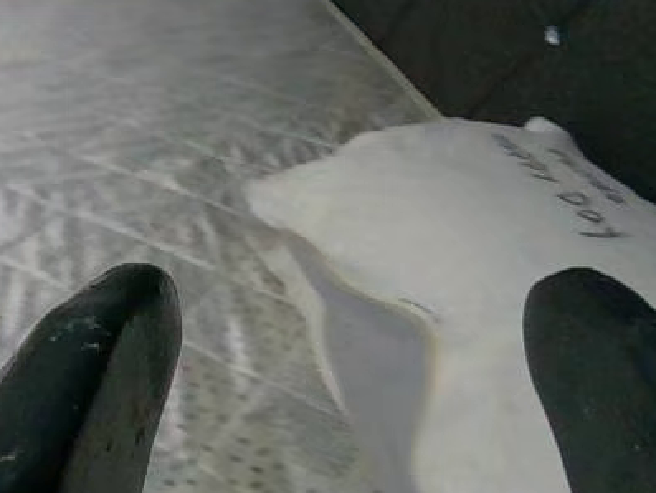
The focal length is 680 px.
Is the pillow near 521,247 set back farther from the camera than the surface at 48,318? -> yep
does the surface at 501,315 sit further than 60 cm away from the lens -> nope
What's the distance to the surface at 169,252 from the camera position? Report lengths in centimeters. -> About 64.9 cm from the camera.
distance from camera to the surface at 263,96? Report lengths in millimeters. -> Somewhere near 918 mm.
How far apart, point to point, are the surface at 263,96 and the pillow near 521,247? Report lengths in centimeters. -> Roughly 55.9 cm.
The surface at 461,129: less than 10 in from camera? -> nope
